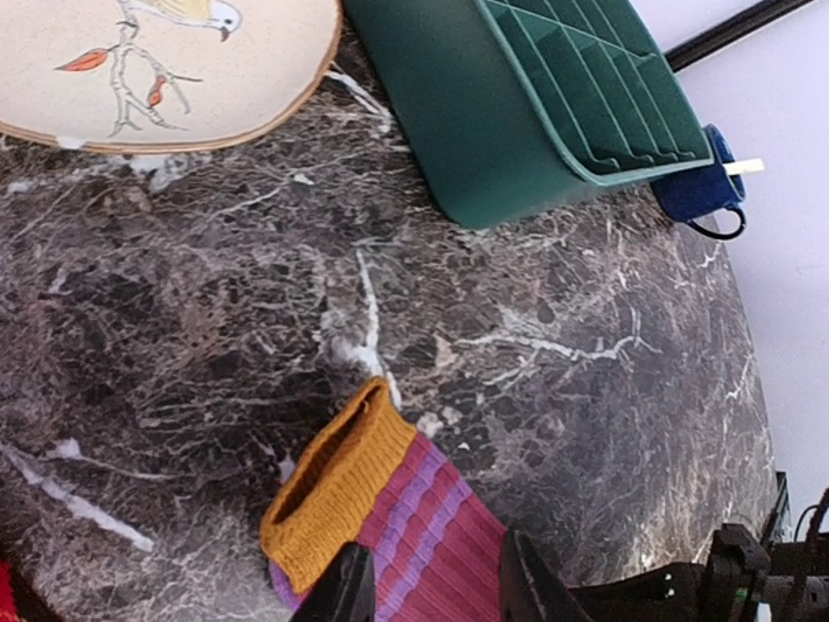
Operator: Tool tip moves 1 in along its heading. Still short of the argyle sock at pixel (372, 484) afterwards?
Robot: Yep.
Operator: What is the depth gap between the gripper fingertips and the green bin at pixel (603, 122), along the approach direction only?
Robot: 225 mm.
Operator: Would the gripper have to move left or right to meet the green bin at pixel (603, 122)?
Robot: Right.
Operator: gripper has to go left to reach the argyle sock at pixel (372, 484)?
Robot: Yep.
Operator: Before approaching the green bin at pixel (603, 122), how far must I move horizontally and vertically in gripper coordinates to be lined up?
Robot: Right by 108 mm, up by 84 mm.
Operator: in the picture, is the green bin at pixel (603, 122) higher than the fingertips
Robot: Yep.
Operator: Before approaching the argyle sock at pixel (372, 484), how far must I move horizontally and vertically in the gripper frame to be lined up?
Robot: Left by 22 mm, down by 42 mm.
